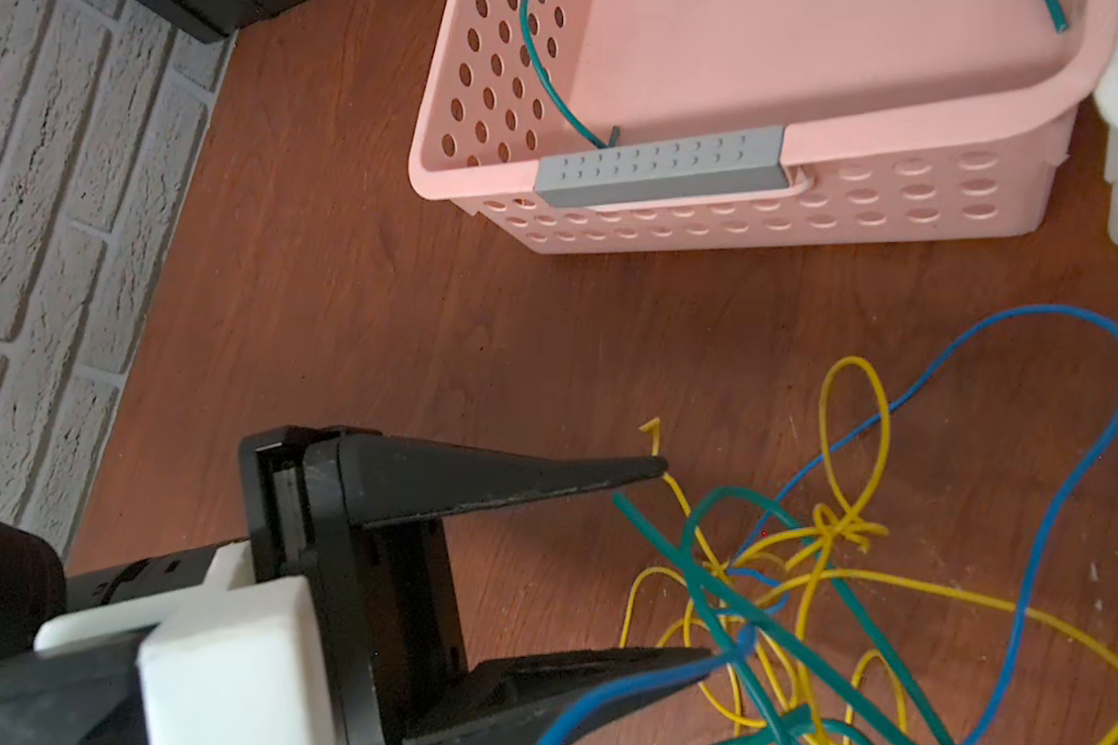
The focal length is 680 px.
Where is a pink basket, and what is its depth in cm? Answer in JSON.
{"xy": [894, 47], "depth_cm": 24.7}
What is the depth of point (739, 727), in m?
0.231
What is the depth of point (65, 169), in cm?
56.0
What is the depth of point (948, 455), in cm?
21.3
